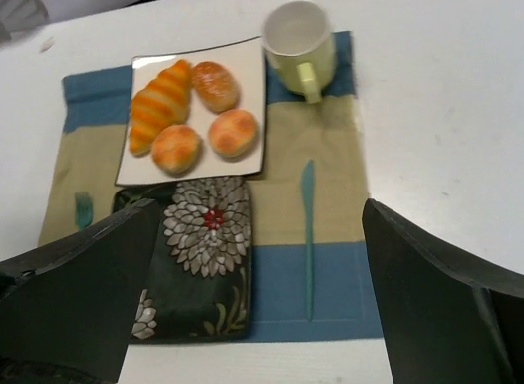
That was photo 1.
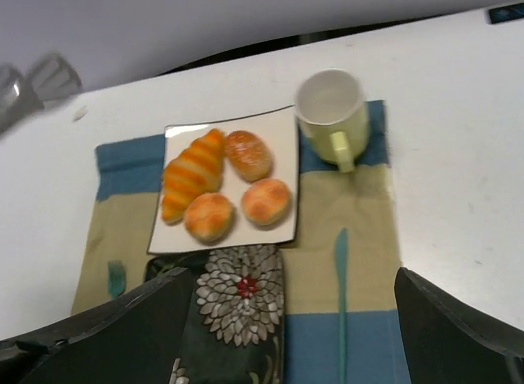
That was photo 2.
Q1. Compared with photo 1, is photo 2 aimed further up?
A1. Yes.

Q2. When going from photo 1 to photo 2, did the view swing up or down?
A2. Up.

